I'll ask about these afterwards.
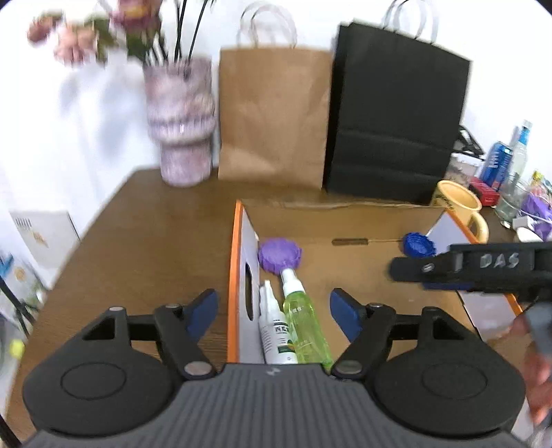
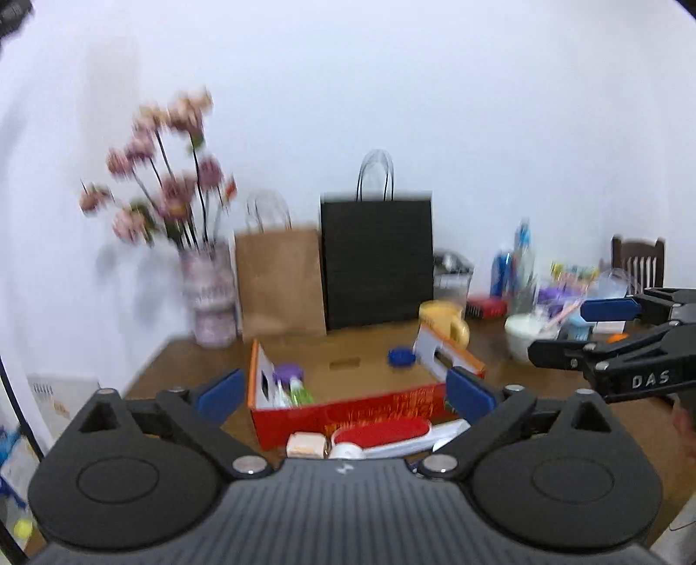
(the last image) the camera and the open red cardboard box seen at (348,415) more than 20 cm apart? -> Yep.
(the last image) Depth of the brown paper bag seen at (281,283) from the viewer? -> 75.0 cm.
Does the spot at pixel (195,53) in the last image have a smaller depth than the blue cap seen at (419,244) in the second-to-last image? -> Nope.
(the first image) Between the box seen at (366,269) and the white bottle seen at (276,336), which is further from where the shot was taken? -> The box.
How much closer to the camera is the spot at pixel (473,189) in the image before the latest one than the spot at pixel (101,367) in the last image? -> 30.0 cm.
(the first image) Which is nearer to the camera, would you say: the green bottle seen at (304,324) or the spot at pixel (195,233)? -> The green bottle seen at (304,324).
